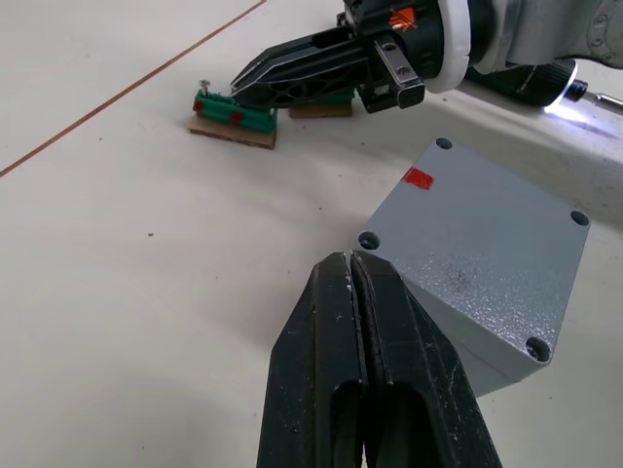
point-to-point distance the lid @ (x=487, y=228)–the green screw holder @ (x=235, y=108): 15 centimeters
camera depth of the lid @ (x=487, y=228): 14 centimeters
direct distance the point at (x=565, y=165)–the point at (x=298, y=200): 20 centimeters
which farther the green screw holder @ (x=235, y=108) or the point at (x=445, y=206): The green screw holder @ (x=235, y=108)
